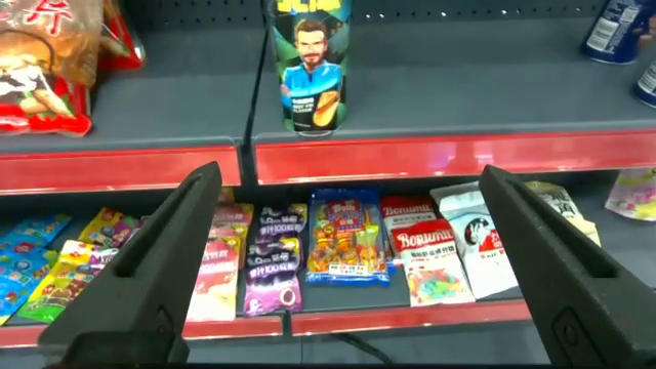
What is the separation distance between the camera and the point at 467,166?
0.342 m

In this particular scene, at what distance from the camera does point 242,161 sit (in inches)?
13.44

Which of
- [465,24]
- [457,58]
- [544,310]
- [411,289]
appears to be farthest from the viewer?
[411,289]

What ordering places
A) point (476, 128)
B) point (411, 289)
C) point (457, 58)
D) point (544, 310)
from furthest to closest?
point (411, 289), point (457, 58), point (476, 128), point (544, 310)

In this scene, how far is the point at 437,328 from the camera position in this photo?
1.009m

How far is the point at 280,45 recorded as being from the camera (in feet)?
0.921

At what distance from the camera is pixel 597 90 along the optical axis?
386mm

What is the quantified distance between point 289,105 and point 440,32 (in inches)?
13.18

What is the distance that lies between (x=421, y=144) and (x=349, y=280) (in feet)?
1.306

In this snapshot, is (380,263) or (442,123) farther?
(380,263)

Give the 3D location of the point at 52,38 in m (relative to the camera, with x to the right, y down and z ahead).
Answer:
(-0.279, -0.155, 0.345)

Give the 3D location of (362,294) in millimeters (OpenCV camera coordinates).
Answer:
(68, 201, 660)

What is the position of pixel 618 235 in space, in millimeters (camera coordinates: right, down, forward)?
(659, 100, 768)

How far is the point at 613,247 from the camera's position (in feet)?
2.446

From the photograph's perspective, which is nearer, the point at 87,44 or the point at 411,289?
the point at 87,44

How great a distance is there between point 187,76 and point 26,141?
0.182m

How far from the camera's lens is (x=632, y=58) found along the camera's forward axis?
43.2 centimetres

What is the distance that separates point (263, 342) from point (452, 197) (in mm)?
666

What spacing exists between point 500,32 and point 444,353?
838 mm

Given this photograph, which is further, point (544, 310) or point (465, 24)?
point (465, 24)

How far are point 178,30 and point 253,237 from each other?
42.1 centimetres

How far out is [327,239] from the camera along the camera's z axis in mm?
709

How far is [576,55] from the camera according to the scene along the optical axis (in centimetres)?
45.7
